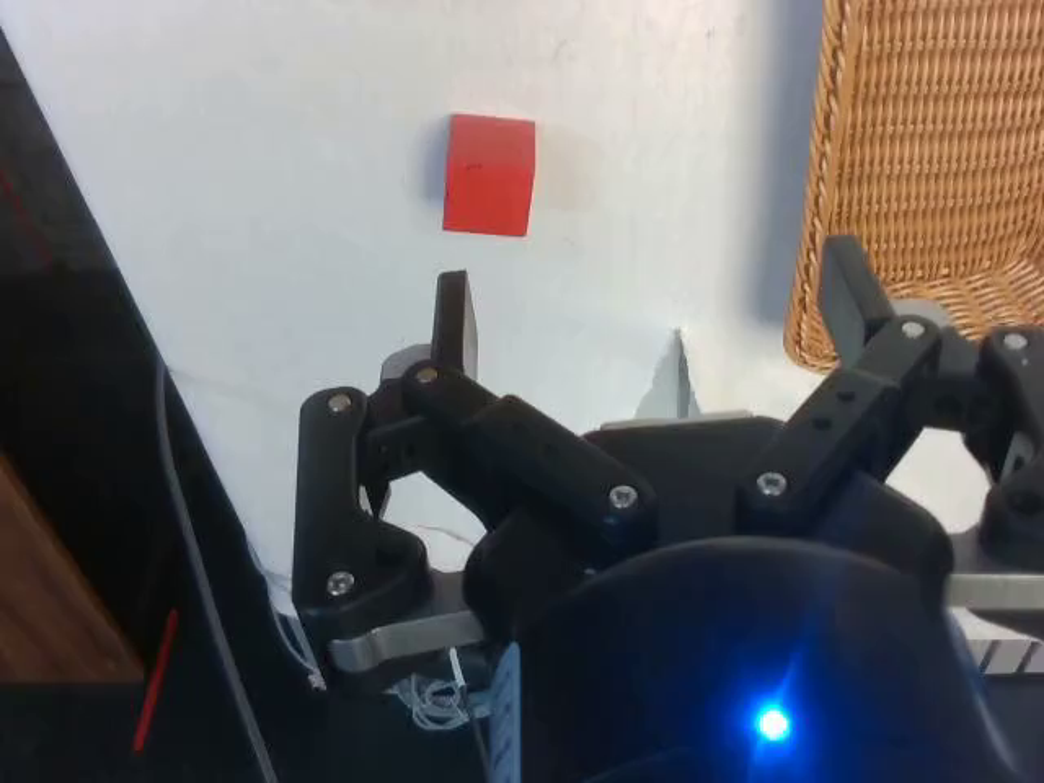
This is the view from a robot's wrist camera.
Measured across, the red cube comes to 4.7 cm.
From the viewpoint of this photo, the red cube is 55.6 cm away.
